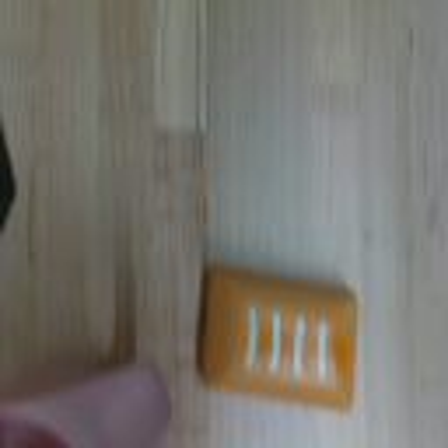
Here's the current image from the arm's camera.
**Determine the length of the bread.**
90 mm

